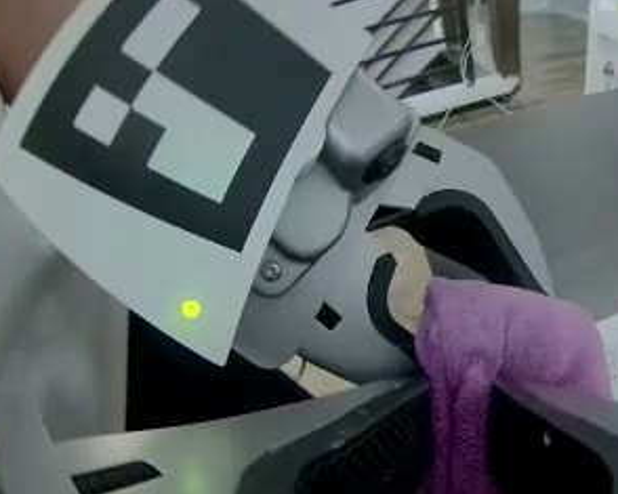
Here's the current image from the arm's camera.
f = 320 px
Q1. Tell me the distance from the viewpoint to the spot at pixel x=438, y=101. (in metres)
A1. 1.711 metres

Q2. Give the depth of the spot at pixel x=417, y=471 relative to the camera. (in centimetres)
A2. 7.6 centimetres

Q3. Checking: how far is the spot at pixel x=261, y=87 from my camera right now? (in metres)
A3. 0.089 metres

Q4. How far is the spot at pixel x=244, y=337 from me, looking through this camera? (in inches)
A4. 5.0 inches

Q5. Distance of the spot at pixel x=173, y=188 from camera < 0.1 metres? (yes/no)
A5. yes

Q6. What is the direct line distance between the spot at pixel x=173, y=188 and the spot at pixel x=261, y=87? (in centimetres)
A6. 3.6 centimetres

